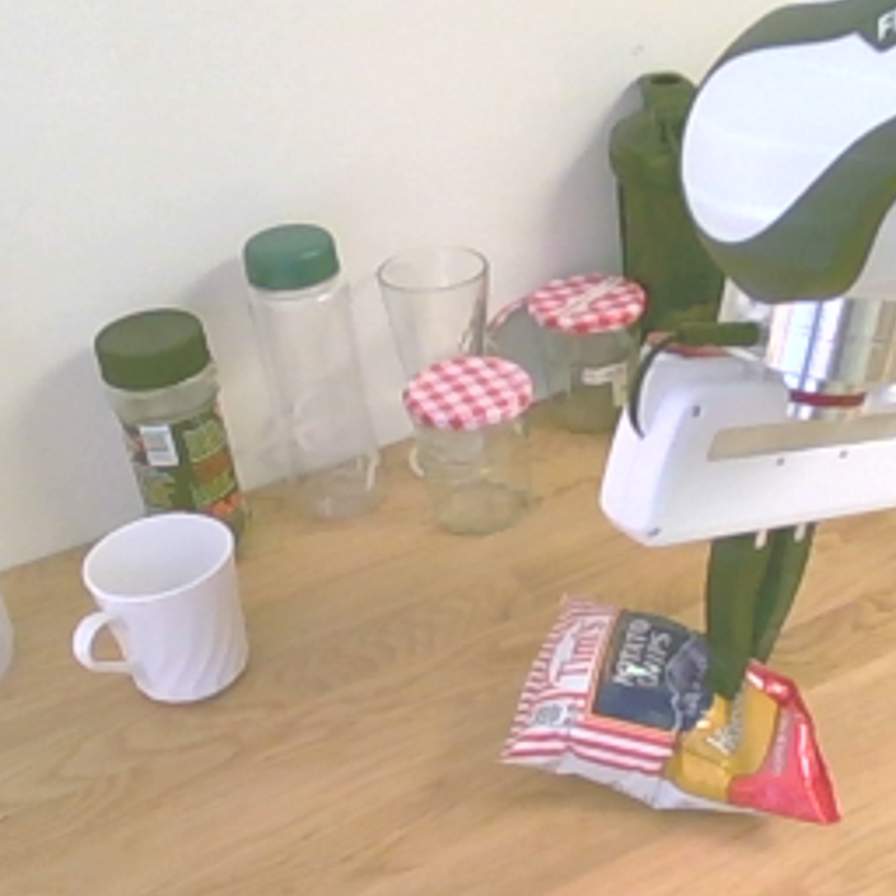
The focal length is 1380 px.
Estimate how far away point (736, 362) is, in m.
0.613
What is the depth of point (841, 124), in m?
0.437
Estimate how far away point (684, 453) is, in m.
0.595
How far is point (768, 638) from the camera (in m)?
0.698
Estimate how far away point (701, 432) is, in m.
0.597
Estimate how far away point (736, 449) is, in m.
0.619
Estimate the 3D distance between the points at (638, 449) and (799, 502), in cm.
10.1
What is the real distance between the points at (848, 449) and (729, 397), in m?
0.093
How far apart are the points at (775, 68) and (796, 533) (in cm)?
26.7
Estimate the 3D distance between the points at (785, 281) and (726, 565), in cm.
21.9
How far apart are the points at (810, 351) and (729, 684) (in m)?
0.184
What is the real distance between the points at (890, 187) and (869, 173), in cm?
0.9
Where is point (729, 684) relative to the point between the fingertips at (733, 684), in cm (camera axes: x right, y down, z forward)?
-0.3, -0.1, -1.3
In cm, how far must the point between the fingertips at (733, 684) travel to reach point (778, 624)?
4.1
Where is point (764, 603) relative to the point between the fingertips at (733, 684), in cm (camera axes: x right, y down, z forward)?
1.3, -4.2, -2.3
